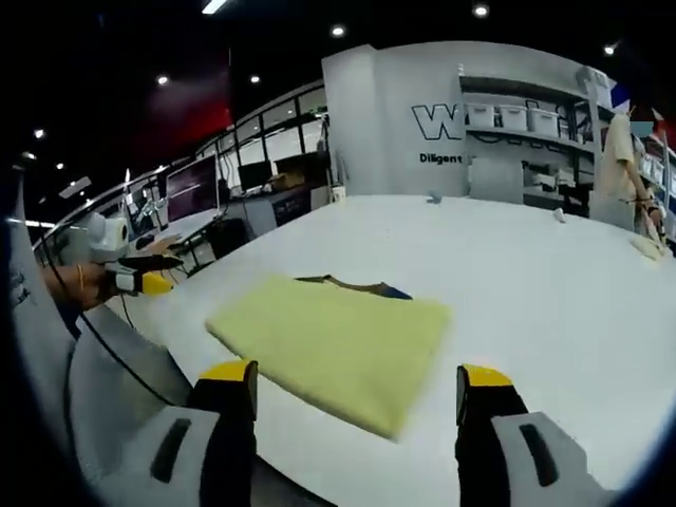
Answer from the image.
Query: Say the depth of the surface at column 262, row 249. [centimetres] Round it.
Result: 67 centimetres
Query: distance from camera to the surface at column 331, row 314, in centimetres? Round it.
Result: 35 centimetres
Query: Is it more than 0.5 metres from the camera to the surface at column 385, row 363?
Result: no
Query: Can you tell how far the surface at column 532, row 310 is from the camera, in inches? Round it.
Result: 11 inches
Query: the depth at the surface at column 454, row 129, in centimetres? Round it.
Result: 210 centimetres
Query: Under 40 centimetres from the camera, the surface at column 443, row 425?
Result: yes
